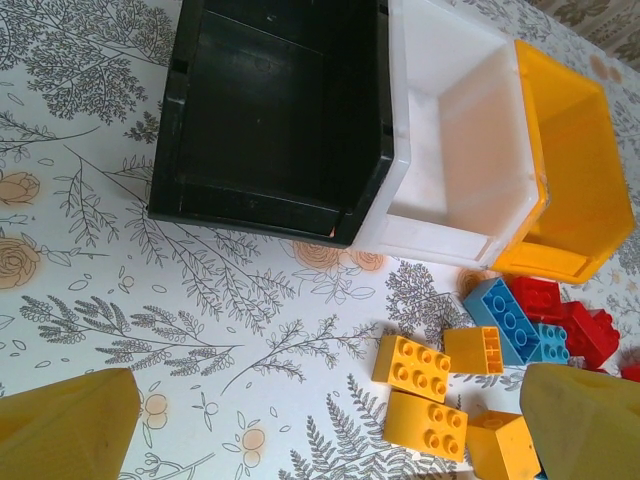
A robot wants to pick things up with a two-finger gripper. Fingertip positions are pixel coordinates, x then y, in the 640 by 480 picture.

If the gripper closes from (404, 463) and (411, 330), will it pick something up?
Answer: Yes

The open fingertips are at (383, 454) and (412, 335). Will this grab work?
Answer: Yes

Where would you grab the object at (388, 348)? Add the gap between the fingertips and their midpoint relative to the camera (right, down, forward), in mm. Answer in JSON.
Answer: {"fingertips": [[413, 469], [422, 332]], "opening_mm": 89, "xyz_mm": [66, 109, 269]}

